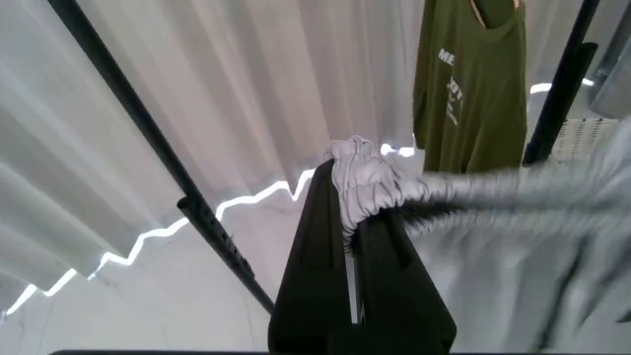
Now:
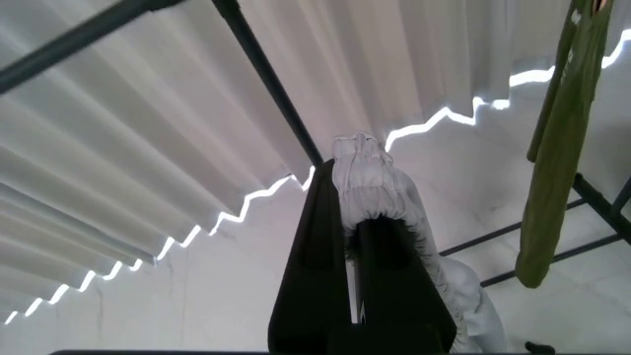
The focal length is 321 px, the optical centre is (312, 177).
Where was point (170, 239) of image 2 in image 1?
[30, 286]
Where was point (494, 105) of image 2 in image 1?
[401, 152]
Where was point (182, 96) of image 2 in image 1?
[61, 111]
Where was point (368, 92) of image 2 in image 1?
[279, 129]
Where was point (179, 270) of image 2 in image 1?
[36, 328]
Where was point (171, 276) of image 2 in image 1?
[20, 337]
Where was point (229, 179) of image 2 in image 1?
[118, 215]
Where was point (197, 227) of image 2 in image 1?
[72, 271]
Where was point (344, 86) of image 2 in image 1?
[255, 120]
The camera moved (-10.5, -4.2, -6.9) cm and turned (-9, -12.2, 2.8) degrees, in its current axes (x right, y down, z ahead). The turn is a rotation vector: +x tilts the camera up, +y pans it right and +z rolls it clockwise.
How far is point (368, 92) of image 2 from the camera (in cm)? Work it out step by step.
Match in image 1: (279, 129)
Lens distortion: small
With the camera's turn undone = (279, 129) rotated by (9, 12.2, -2.8) degrees = (344, 76)
Disparity in x = 344 - 368 = -24 px
Pixels from centre = 344 - 312 = 32 px
Depth = (focal length * move right - pixels from centre * move ahead) / disparity = (321 * (-10.5) - 32 * (-6.9)) / (-24) = (-3370.5 - (-220.8)) / (-24) = -3149.7 / (-24) = 131.2 cm
